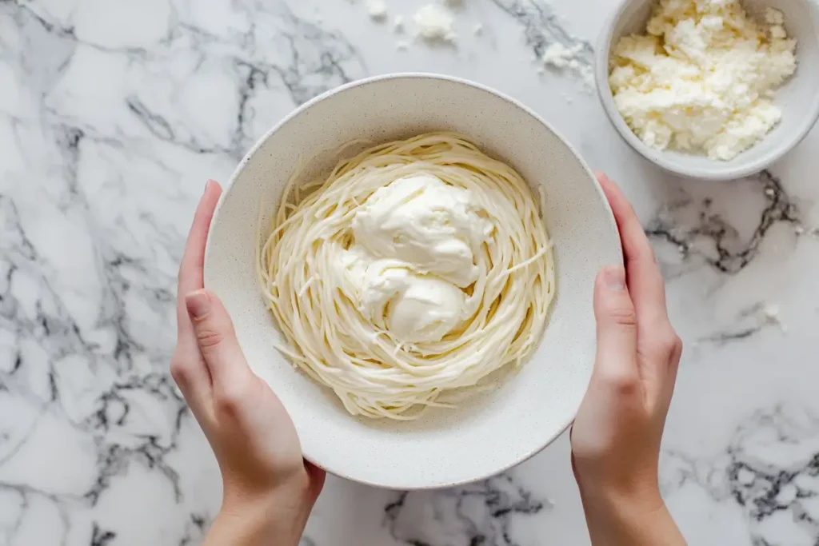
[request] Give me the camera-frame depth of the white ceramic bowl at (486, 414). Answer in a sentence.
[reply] Along the camera's viewing axis, the white ceramic bowl at (486, 414) is 24.4 in out.
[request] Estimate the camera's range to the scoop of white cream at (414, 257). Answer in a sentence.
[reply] In camera coordinates, the scoop of white cream at (414, 257) has a depth of 23.9 in.
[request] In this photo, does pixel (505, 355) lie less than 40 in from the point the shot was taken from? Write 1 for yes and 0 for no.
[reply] 1
